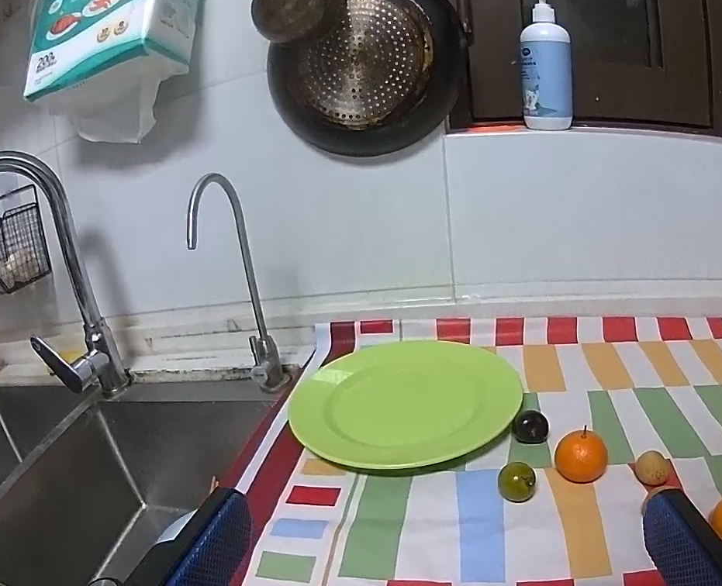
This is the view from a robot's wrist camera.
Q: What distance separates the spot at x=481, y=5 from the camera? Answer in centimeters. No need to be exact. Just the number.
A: 52
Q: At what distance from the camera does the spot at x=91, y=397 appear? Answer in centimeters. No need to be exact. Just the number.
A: 62
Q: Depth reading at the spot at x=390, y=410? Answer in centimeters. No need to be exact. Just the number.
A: 44
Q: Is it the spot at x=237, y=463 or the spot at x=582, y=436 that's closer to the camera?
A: spot at x=582, y=436
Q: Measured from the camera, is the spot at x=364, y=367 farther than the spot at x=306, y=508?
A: Yes.
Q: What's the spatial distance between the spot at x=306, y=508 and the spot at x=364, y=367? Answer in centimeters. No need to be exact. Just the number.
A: 20
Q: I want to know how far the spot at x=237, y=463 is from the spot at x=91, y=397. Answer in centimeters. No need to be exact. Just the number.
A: 36
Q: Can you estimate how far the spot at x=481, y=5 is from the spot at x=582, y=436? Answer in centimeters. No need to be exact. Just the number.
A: 52
